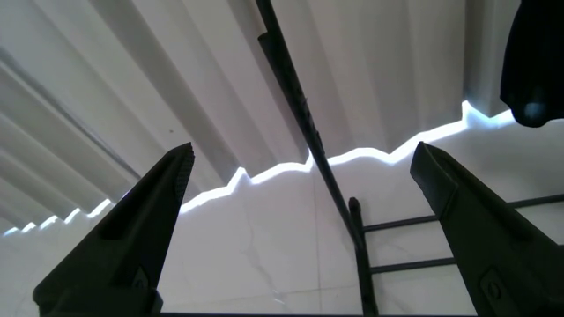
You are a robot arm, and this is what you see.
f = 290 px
less depth (the spot at x=216, y=302 vs the spot at x=444, y=293): The spot at x=444, y=293.
more remote of the spot at x=231, y=238 and the spot at x=521, y=201: The spot at x=231, y=238.
estimated depth of the spot at x=271, y=89: 0.952m.
the spot at x=296, y=283 depth: 0.895m.
d(the spot at x=449, y=112, the spot at x=296, y=283): 0.738m.
distance camera to the spot at x=449, y=112: 0.921m.
